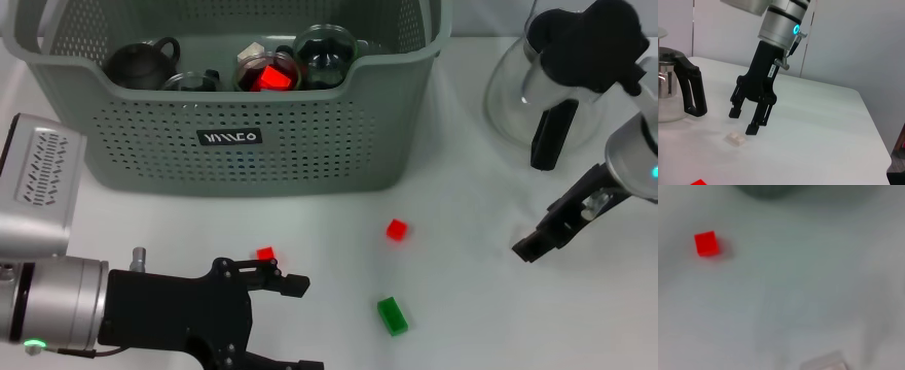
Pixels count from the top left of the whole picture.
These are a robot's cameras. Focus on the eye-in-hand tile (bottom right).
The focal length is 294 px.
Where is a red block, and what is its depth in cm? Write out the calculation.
Position in the image: (706, 244)
Opposite edges: (705, 232), (710, 256)
Span in pixels = √((710 − 705)² + (256 − 232)²) = 25 px
True span ≈ 1.9 cm
Distance from the camera = focal length × true span / span in pixels = 294 × 1.9 / 25 = 22.3 cm
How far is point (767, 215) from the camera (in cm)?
24.3
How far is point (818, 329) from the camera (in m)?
0.22
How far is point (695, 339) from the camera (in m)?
0.21
